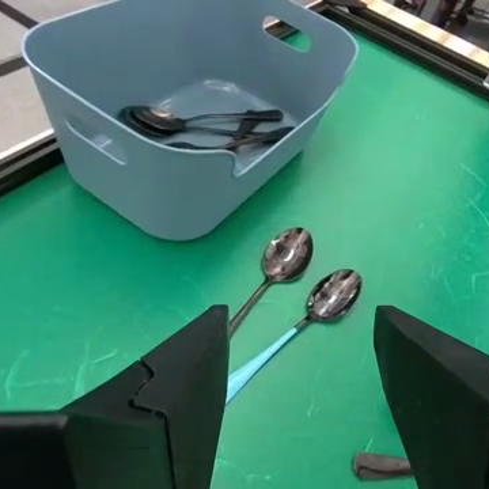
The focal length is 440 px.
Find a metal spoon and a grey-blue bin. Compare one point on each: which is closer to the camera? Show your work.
Metal spoon: pixel (334, 292), depth ≈ 36.3 cm
Grey-blue bin: pixel (181, 55), depth ≈ 46.5 cm
Depths: 36.3 < 46.5
Answer: metal spoon
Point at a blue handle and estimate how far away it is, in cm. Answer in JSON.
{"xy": [241, 375], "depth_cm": 31.2}
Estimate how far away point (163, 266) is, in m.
0.356
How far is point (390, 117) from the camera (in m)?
0.574
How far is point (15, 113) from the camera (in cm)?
159.7
